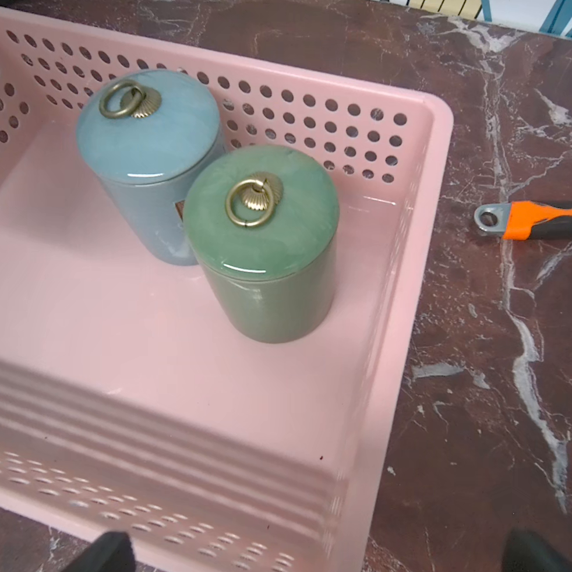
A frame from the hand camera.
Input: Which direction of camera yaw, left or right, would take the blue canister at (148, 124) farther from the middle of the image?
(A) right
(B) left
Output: A
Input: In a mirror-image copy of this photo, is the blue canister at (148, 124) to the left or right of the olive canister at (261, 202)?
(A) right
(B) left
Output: A
